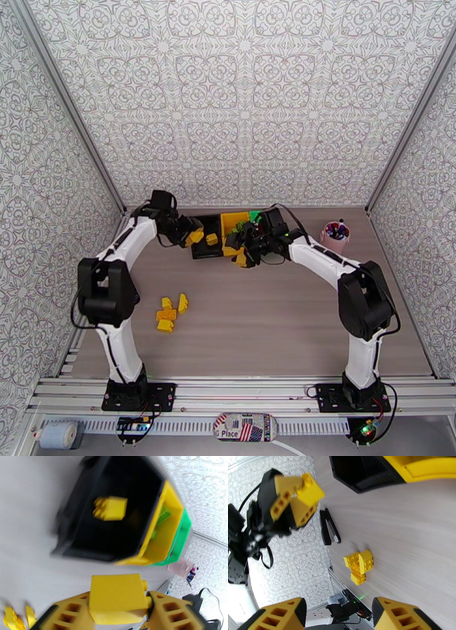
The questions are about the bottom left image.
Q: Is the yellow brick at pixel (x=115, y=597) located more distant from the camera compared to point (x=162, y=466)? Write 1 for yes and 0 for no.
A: 0
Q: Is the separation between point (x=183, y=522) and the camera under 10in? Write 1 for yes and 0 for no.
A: 0
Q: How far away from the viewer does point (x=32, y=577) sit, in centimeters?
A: The camera is 15.7cm from point (x=32, y=577).
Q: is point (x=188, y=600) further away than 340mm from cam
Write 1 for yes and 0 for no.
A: 0
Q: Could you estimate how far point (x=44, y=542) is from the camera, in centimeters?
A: 15.8cm from the camera.
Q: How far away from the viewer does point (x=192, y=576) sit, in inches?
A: Close to 18.1in.
